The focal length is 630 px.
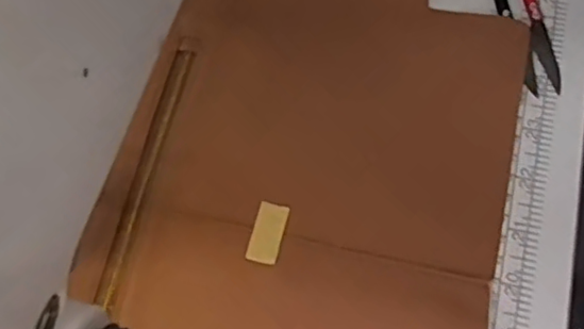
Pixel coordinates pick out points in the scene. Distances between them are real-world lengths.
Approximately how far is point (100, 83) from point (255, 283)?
6.64 inches

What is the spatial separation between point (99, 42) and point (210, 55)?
185 millimetres

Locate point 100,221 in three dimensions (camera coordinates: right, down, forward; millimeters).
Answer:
(-91, 27, 311)

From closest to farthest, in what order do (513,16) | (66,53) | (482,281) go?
(66,53) < (482,281) < (513,16)

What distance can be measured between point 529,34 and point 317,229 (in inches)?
5.80

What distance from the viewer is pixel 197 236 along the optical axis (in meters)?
0.306

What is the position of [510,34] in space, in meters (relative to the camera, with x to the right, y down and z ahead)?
(0.113, -0.067, 0.312)

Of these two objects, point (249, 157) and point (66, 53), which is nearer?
point (66, 53)

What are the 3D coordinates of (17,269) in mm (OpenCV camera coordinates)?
(-58, 22, 140)

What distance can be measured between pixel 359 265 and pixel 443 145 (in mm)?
74

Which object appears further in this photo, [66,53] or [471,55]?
[471,55]

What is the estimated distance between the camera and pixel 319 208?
11.90 inches

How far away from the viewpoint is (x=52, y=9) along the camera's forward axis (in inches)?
4.95

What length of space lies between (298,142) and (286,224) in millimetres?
41

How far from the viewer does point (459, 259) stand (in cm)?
29.0

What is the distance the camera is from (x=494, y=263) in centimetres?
28.8

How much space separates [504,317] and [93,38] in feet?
0.733

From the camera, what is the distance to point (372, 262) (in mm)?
293

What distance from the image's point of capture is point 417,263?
0.955ft

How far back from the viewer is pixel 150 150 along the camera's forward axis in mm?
324

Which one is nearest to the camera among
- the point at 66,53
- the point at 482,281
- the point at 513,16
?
the point at 66,53

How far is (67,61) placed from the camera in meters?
0.133

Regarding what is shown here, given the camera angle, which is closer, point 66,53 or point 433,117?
point 66,53
